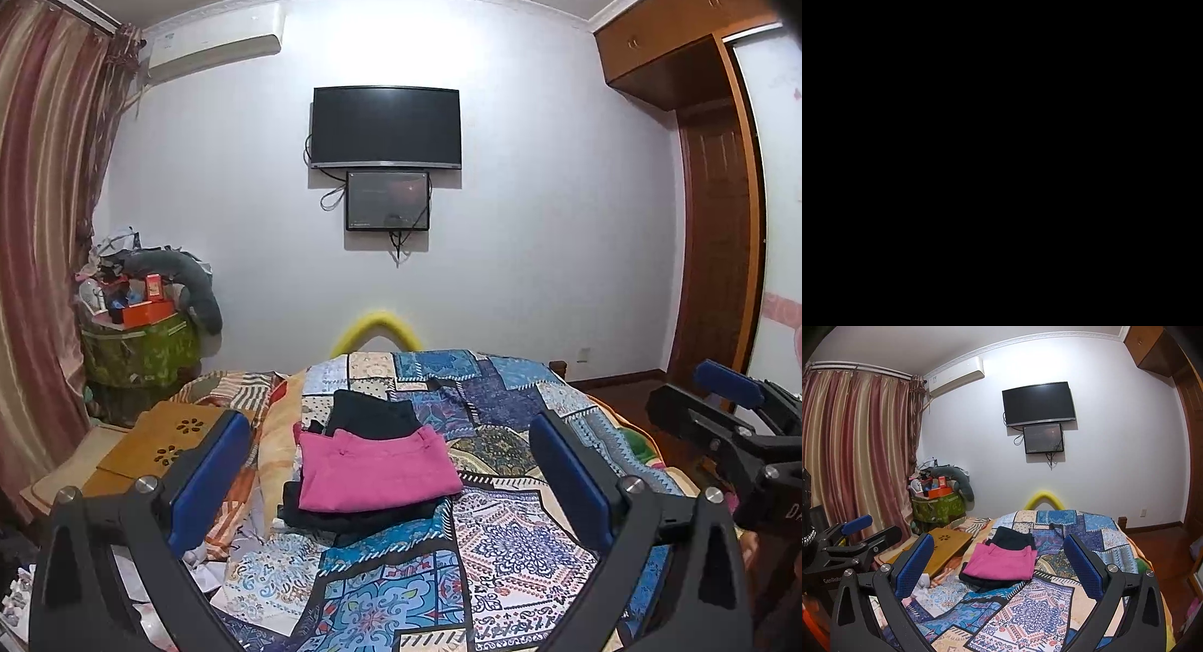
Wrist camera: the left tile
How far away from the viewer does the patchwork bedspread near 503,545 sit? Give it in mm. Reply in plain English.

From the lens, the patchwork bedspread near 503,545 is about 350 mm away.

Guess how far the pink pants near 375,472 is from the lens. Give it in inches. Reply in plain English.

The distance from the camera to the pink pants near 375,472 is 20.4 in.

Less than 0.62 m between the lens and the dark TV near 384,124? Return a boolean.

false

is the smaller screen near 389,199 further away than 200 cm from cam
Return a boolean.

false

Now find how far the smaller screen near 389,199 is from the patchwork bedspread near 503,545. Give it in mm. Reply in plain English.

In the real scene, the patchwork bedspread near 503,545 and the smaller screen near 389,199 are separated by 1450 mm, point to point.

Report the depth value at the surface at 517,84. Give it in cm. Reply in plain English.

The surface at 517,84 lies at roughly 143.8 cm from the camera.

